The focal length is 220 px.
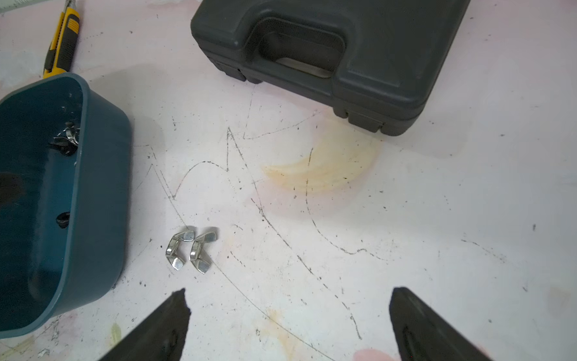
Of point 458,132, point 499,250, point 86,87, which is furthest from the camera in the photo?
point 86,87

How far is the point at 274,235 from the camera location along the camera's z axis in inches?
8.59

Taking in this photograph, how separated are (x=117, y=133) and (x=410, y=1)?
1.050ft

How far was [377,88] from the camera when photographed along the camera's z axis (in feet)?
0.520

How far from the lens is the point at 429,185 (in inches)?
7.69

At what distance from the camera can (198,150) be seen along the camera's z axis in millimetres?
259

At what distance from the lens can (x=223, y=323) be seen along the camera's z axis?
21.2cm

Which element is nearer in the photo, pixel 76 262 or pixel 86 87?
pixel 76 262

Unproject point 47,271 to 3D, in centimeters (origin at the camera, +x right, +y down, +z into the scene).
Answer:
(-29.9, 10.5, 27.1)

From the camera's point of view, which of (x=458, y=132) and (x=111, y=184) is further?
(x=111, y=184)

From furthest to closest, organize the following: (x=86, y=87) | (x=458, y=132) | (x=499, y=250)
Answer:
(x=86, y=87) → (x=458, y=132) → (x=499, y=250)

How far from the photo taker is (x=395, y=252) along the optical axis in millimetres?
191

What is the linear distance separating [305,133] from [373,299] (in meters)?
0.159

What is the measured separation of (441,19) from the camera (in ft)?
0.509

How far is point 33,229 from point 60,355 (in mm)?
151

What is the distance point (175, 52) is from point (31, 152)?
0.237m

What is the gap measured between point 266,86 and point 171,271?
219 mm

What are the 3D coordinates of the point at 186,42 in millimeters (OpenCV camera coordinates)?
(-141, -179, 299)

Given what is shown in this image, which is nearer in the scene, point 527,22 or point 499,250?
point 499,250

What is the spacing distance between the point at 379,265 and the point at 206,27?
261 mm

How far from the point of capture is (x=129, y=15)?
0.339m

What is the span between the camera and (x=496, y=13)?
211mm

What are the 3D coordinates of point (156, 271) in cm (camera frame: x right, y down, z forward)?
(-14.5, 9.2, 24.0)
